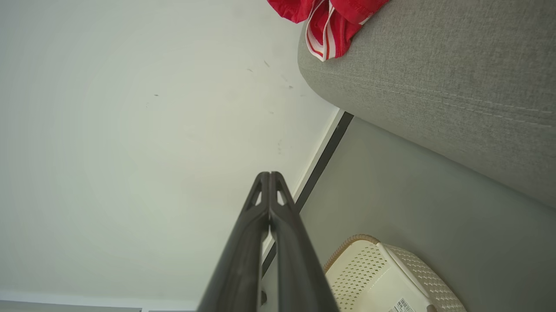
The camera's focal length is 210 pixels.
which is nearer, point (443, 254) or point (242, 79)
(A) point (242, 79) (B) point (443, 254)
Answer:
(B)
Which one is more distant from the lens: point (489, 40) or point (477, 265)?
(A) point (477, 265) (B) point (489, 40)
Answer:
(A)
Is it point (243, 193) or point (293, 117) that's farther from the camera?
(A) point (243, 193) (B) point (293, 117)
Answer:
(A)
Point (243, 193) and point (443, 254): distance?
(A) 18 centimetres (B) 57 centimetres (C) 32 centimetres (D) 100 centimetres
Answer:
(B)
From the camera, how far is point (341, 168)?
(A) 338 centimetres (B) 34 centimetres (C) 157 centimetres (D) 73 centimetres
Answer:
(D)
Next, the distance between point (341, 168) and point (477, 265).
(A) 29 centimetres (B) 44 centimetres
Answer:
(B)
